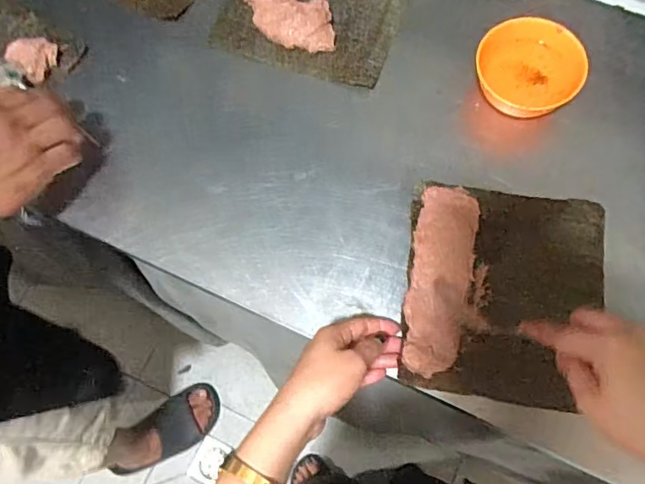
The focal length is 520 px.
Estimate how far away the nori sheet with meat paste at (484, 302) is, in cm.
48.7
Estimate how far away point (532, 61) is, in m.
0.50
